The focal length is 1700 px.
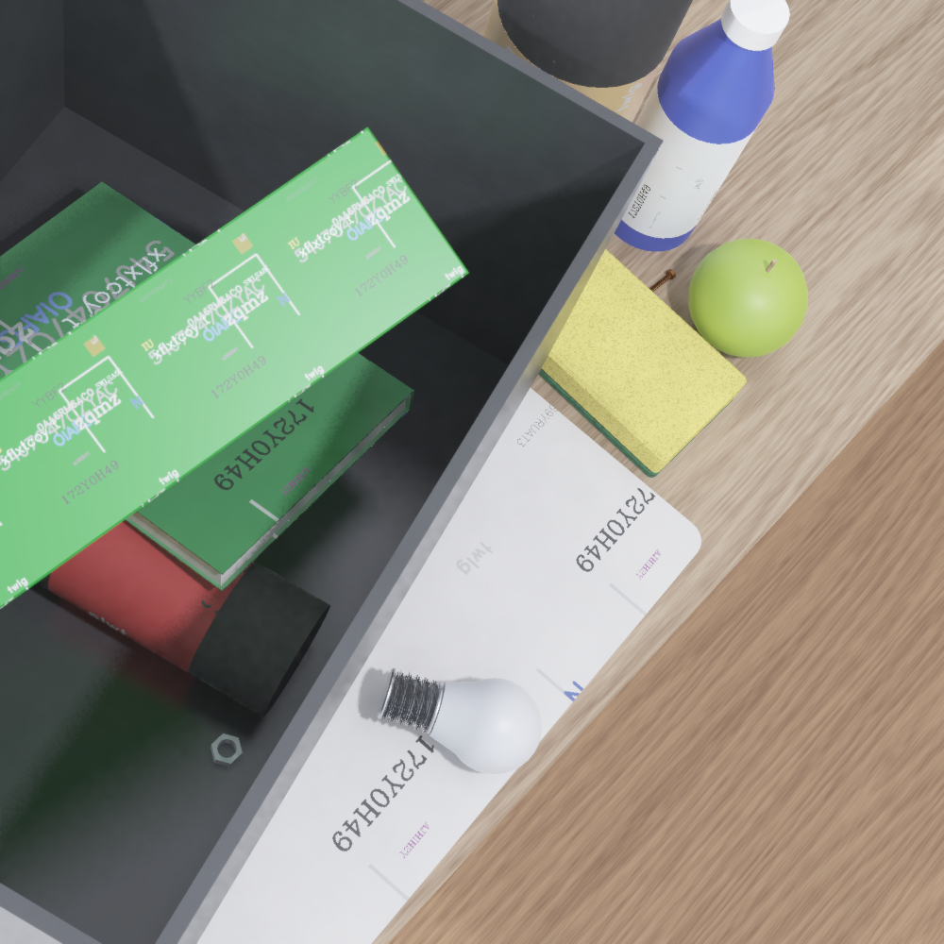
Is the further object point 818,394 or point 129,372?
point 818,394

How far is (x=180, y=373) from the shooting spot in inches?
22.57

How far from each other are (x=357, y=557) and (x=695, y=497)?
18.9 centimetres

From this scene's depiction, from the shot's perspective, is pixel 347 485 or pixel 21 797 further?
pixel 347 485

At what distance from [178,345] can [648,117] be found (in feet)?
1.305

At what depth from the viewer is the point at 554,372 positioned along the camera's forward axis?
2.969 ft

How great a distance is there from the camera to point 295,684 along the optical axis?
816 mm

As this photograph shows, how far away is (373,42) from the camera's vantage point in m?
0.750

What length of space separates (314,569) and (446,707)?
10.3 cm

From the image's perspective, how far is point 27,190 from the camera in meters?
0.893

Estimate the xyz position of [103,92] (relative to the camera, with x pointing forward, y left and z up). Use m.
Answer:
(0.889, 0.193, 0.198)

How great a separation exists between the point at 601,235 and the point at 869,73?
0.437 metres

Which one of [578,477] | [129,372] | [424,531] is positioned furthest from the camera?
[578,477]

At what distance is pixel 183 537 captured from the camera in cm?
74.4

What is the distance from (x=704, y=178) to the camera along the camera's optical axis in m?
0.901

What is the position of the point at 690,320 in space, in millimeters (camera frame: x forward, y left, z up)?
(953, -123, 85)

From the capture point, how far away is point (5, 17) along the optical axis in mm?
788
